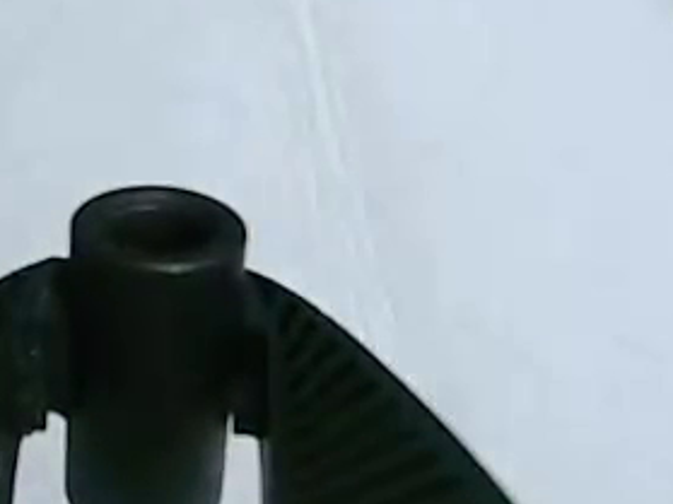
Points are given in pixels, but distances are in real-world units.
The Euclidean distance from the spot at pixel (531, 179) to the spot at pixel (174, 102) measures 10.6 cm.
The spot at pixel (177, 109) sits 32.3 cm from the camera.
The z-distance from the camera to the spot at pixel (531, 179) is 31.9 cm.
